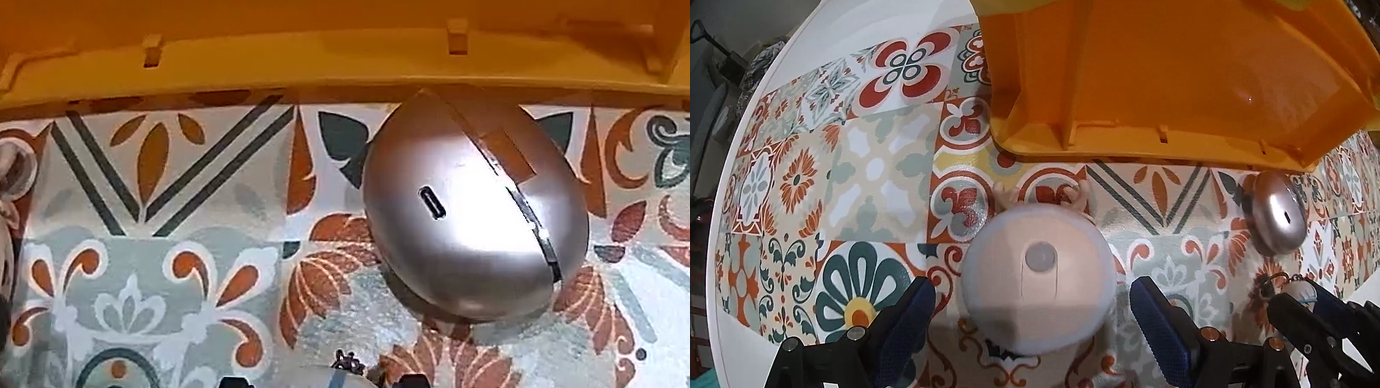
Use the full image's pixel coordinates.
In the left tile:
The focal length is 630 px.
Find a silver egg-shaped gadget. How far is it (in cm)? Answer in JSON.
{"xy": [471, 215], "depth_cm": 14.1}
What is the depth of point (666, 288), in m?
0.155
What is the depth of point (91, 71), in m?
0.194
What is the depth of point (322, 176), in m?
0.184
